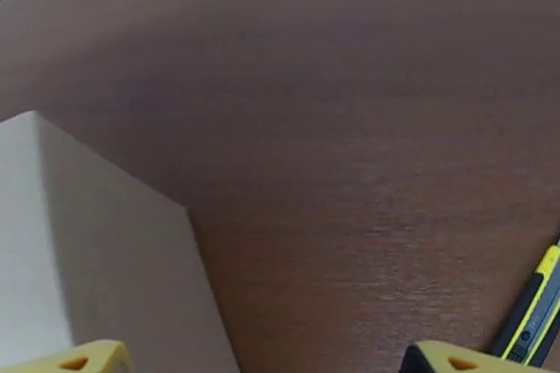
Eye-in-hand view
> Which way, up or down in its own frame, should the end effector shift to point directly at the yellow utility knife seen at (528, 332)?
Down
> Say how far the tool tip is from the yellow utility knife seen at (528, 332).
202 mm
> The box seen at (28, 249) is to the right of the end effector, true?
Nope
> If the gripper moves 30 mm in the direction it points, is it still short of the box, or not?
Yep
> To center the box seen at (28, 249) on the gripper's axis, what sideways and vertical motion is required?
Left by 98 mm / down by 35 mm
